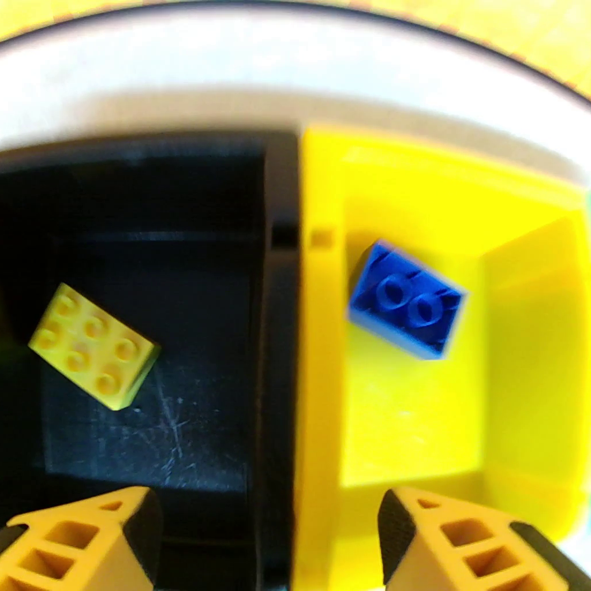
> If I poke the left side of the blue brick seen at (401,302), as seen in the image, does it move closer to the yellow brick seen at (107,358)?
no
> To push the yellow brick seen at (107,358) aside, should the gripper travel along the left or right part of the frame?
left
